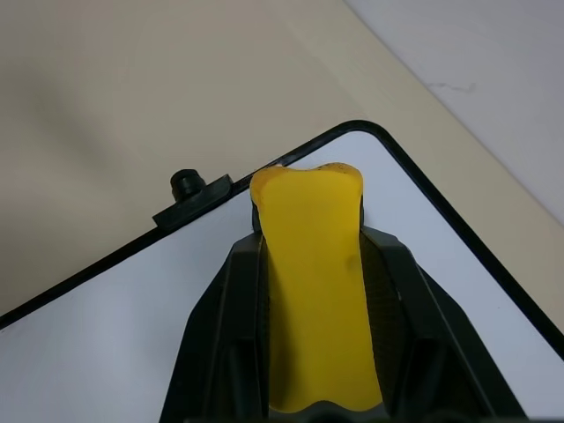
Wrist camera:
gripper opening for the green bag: not visible
yellow eraser pixel: <312, 264>
width across the side knob: 1.2 centimetres
